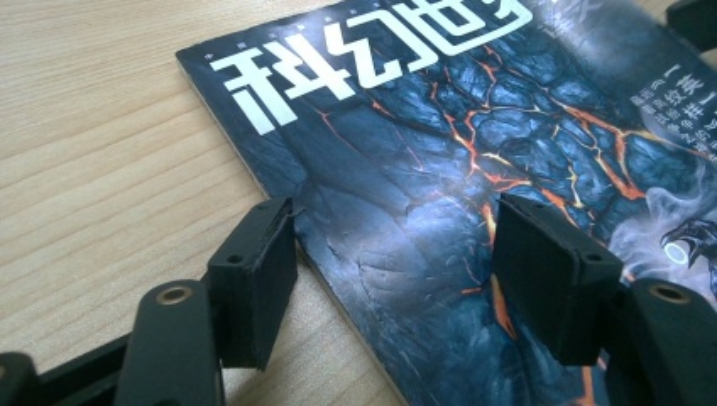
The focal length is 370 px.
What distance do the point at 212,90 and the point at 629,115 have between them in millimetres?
163

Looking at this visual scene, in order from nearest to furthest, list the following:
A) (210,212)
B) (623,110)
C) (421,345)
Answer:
(421,345), (210,212), (623,110)

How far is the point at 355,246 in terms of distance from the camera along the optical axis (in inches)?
4.15

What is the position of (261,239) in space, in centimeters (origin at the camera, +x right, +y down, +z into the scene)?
(-2.0, 0.7, 7.4)

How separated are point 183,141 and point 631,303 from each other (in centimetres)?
13.0

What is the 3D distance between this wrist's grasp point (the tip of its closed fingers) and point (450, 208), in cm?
2.0

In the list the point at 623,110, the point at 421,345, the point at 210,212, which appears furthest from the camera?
the point at 623,110

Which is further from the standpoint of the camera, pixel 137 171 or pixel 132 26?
pixel 132 26

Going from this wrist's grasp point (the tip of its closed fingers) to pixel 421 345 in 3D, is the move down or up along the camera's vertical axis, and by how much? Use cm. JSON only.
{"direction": "down", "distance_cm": 2.9}

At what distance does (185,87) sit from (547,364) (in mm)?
149

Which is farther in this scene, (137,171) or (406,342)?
(137,171)

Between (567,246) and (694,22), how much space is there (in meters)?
0.170

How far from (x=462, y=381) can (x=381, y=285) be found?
31 millimetres

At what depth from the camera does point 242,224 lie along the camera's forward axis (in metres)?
0.081

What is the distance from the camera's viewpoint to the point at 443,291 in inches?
3.98

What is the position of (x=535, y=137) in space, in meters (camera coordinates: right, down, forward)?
(0.065, -0.024, 0.135)

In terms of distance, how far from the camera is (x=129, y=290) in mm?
99

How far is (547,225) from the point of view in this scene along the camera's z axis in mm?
73

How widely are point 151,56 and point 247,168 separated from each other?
0.073 m

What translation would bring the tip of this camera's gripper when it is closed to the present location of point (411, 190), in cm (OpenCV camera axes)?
(0.7, -1.2, 0.3)

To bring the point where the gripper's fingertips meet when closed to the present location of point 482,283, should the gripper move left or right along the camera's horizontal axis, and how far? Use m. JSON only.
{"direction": "right", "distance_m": 0.024}

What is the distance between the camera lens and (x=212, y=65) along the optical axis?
13.6cm

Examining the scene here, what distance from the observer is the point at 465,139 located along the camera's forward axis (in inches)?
5.13

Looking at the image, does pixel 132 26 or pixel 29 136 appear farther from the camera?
pixel 132 26

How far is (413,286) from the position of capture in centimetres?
10.1

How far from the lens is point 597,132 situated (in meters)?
0.140

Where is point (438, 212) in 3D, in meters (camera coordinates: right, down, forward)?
(0.025, 0.003, 0.114)
